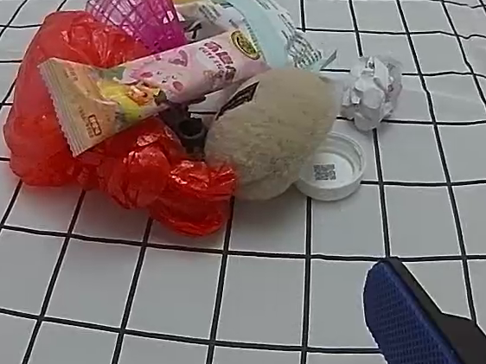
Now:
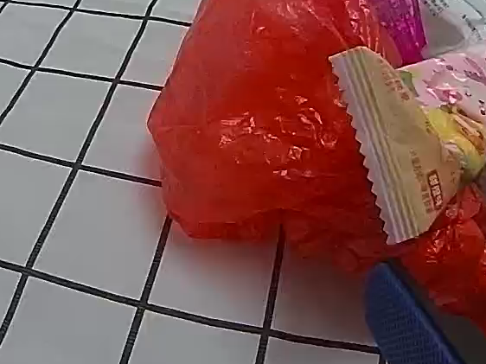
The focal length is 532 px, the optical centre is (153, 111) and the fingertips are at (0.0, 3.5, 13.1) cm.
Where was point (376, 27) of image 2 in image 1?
[111, 44]
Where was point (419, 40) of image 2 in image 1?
[169, 44]
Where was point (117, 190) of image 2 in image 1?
out of view
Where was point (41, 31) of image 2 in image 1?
out of view
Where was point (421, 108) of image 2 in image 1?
[100, 84]
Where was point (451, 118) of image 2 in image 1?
[128, 88]
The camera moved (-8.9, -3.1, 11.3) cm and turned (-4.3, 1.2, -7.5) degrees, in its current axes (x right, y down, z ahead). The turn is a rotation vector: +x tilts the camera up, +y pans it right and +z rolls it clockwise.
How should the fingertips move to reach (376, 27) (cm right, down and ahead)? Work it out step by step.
Same point in image 1: (111, 44)
Lens distortion: noticeable, but triangulation still works here
Corrected for the turn = (111, 44) rotated by (4.3, -1.2, 7.5) degrees = (111, -3)
Disparity in x = 111 - 376 = -265 px
Pixels from centre = 111 - 153 = -42 px
Depth = (focal length * move right - pixels from centre * move ahead) / disparity = (532 * (-8.9) - (-42) * 11.3) / (-265) = (-4734.8 - (-474.6)) / (-265) = -4260.2 / (-265) = 16.1 cm
Right of the camera ≈ 7.3 cm
Down from the camera ≈ -2.7 cm
Offset = (right, down, depth) - fingertips = (7.3, -2.7, 16.1) - (0.0, 3.5, 13.1) = (7.3, -6.2, 3.0) cm
Between the fingers? no
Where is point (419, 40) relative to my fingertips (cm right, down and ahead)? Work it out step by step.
Same point in image 1: (169, 44)
Lens distortion: too large to triangulate
Depth by eye ≈ 18.8 cm
Right of the camera ≈ 10.4 cm
Down from the camera ≈ -2.8 cm
Offset = (right, down, depth) - fingertips = (10.4, -2.8, 18.8) - (0.0, 3.5, 13.1) = (10.4, -6.3, 5.7) cm
Between the fingers? no
